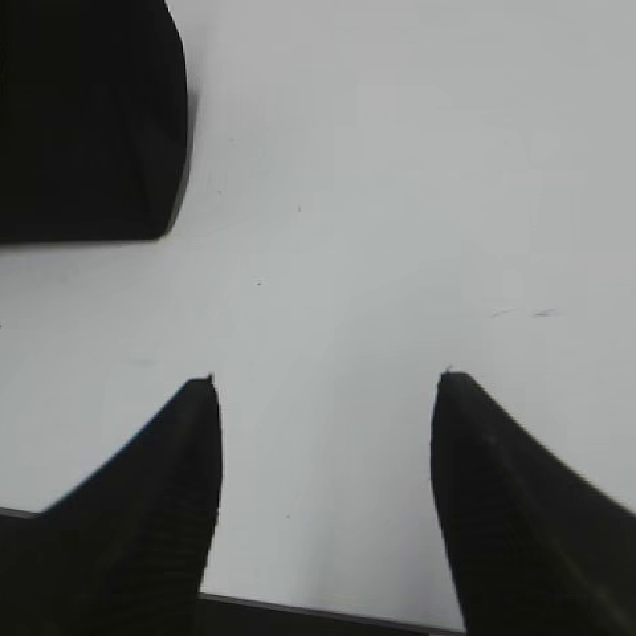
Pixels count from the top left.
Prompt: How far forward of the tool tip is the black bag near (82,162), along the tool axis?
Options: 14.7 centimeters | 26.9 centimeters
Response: 26.9 centimeters

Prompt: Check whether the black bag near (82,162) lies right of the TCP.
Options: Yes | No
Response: No

